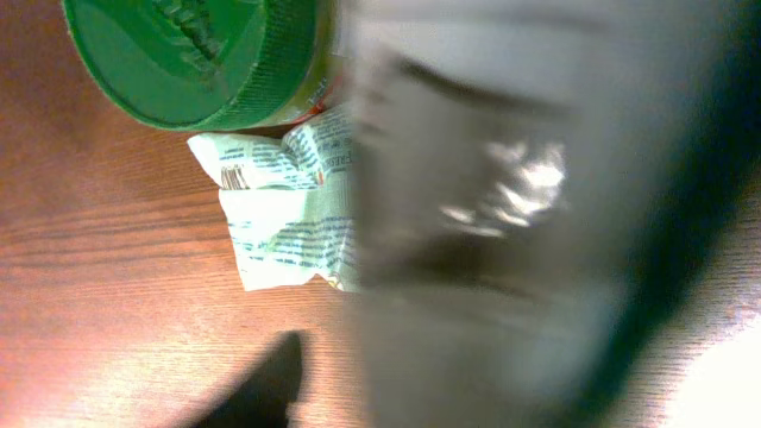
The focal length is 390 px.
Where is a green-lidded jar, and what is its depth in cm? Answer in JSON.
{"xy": [205, 64], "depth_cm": 9.9}
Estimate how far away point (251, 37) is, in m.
0.092
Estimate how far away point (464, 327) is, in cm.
17.0
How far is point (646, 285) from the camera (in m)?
0.149
